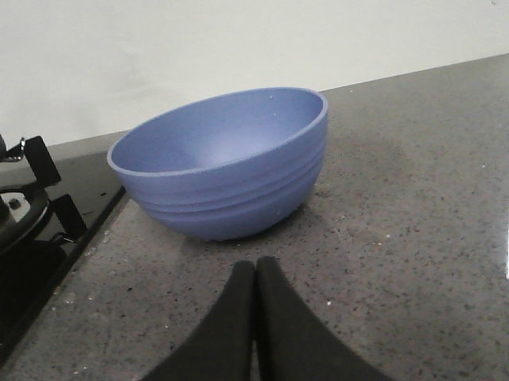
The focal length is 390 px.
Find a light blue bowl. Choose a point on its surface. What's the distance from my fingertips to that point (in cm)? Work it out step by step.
Where the fingertips would meet: at (259, 287), depth ~ 11.7 cm
Light blue bowl: at (219, 167), depth ~ 19.8 cm
Forward = object depth - fingertip depth = 19.8 - 11.7 = 8.1 cm
Right of the fingertips ~ -2.0 cm
Down from the fingertips ~ -4.0 cm
Total distance = sqrt(forward**2 + right**2 + down**2) = sqrt(8.1**2 + (-2.0)**2 + (-4.0)**2) = 9.3 cm
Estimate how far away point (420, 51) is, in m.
0.52
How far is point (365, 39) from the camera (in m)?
0.52
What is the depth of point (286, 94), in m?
0.30
